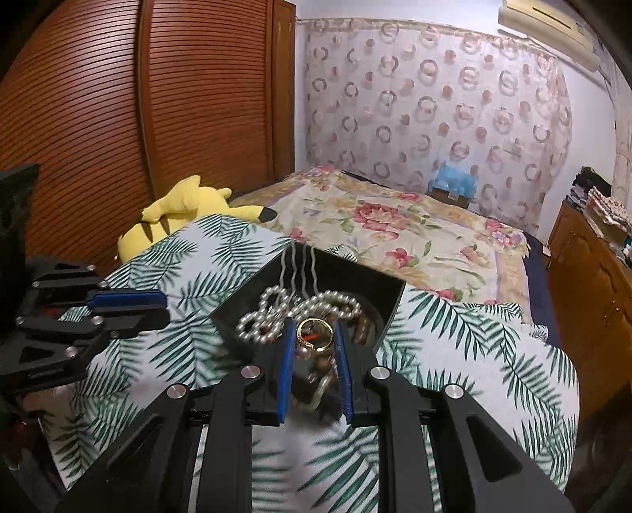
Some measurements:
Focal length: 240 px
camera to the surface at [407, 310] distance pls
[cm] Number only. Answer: 26.1
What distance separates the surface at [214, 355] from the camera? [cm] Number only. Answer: 21.8
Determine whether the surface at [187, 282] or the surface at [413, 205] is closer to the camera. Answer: surface at [187, 282]
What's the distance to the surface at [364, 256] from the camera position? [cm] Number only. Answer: 80.9
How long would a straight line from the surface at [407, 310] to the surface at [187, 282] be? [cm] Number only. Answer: 28.2
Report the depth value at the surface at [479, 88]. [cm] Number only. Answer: 110.7
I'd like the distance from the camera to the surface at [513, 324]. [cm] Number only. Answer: 42.7
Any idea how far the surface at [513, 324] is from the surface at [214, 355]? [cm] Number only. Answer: 61.6
